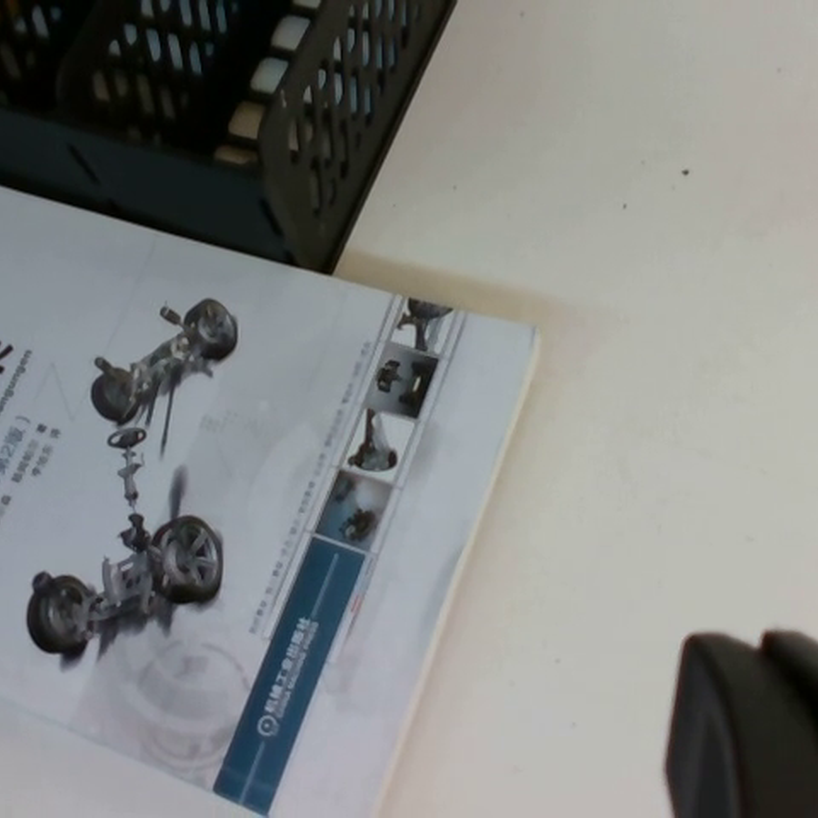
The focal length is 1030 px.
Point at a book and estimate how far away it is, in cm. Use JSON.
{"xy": [145, 484], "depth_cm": 40.1}
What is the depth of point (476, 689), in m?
0.375
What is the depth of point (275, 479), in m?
0.386
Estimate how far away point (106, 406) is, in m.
0.418
